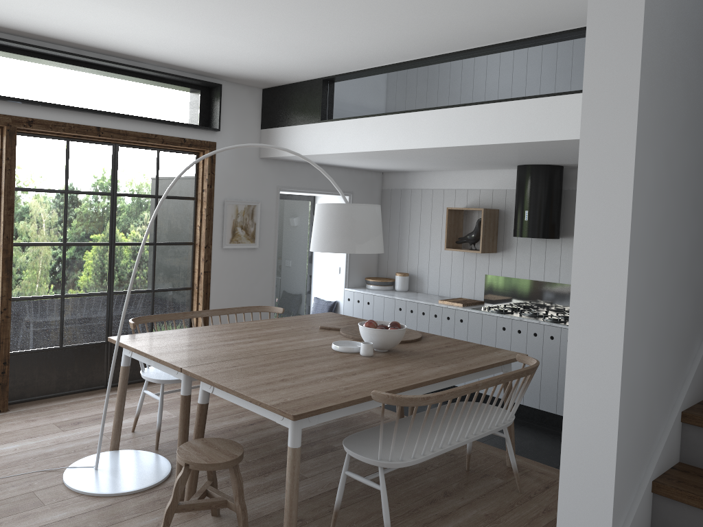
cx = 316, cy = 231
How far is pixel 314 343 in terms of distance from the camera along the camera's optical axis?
4052mm

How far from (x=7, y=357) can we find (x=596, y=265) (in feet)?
14.1

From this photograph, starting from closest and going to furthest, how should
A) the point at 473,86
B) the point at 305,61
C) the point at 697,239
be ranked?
the point at 697,239 < the point at 473,86 < the point at 305,61

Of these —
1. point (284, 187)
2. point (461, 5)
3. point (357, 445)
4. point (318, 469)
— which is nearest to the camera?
point (357, 445)

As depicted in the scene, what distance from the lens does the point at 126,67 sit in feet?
16.8

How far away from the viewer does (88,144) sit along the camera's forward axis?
510 centimetres

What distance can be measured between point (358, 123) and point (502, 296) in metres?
2.48

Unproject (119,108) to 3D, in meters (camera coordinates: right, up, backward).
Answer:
(-1.71, 1.06, -5.25)

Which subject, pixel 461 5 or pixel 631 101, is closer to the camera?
pixel 631 101

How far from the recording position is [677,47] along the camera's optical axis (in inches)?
81.8

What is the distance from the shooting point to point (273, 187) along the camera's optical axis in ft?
20.6

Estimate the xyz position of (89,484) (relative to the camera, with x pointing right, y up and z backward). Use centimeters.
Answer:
(-129, -145, -346)

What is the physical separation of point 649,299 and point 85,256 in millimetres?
4370

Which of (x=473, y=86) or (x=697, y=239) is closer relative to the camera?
(x=697, y=239)

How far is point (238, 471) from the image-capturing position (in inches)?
114

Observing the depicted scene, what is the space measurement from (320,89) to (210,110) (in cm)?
112

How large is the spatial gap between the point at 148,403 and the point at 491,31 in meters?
3.83

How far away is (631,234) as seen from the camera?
6.19 ft

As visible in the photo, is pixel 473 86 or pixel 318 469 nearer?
pixel 318 469

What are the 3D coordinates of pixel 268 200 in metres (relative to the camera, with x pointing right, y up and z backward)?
(-0.49, 0.32, -6.26)

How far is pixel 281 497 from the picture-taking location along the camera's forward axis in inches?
136

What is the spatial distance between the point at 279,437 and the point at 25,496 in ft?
5.51

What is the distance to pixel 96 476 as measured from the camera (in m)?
3.57
